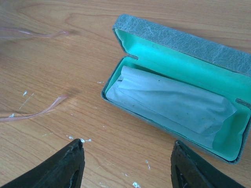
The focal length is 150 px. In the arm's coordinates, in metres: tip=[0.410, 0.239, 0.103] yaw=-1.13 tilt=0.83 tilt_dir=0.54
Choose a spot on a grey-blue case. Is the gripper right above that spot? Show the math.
Grey-blue case: pixel (176, 37)
Where the gripper would land: (137, 146)
Error right in the picture ≈ 0.040 m
Error up in the picture ≈ 0.083 m
Picture right, in the arm's axes = (cos(yaw), sin(yaw)) = (cos(-1.13), sin(-1.13)) = (0.427, -0.904)
Picture up, in the arm's axes = (-sin(yaw), cos(yaw)) = (0.904, 0.427)
Move = error right × picture right + error up × picture up = 0.040 × (0.427, -0.904) + 0.083 × (0.904, 0.427) = (0.092, -0.001) m
Target = tip + move = (0.410, 0.239) + (0.092, -0.001) = (0.502, 0.238) m
Distance to move = √(0.092² + (-0.001)²) = 0.092 m
Lined up (within 0.02 m)? 0.092 ≥ 0.02, so no
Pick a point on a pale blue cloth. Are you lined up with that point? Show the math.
Pale blue cloth: pixel (172, 105)
Where the gripper would land: (137, 146)
Error right in the picture ≈ 0.045 m
Error up in the picture ≈ 0.045 m
Picture right, in the arm's axes = (cos(yaw), sin(yaw)) = (cos(-1.13), sin(-1.13)) = (0.427, -0.904)
Picture up, in the arm's axes = (-sin(yaw), cos(yaw)) = (0.904, 0.427)
Move = error right × picture right + error up × picture up = 0.045 × (0.427, -0.904) + 0.045 × (0.904, 0.427) = (0.060, -0.021) m
Target = tip + move = (0.410, 0.239) + (0.060, -0.021) = (0.470, 0.218) m
Distance to move = √(0.060² + (-0.021)²) = 0.064 m
Lined up (within 0.02 m)? 0.064 ≥ 0.02, so no
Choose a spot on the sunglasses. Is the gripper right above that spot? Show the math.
Sunglasses: pixel (35, 113)
Where the gripper would land: (137, 146)
Error right in the picture ≈ -0.140 m
Error up in the picture ≈ 0.044 m
Picture right, in the arm's axes = (cos(yaw), sin(yaw)) = (cos(-1.13), sin(-1.13)) = (0.427, -0.904)
Picture up, in the arm's axes = (-sin(yaw), cos(yaw)) = (0.904, 0.427)
Move = error right × picture right + error up × picture up = -0.140 × (0.427, -0.904) + 0.044 × (0.904, 0.427) = (-0.020, 0.145) m
Target = tip + move = (0.410, 0.239) + (-0.020, 0.145) = (0.390, 0.384) m
Distance to move = √((-0.020)² + 0.145²) = 0.146 m
Lined up (within 0.02 m)? 0.146 ≥ 0.02, so no
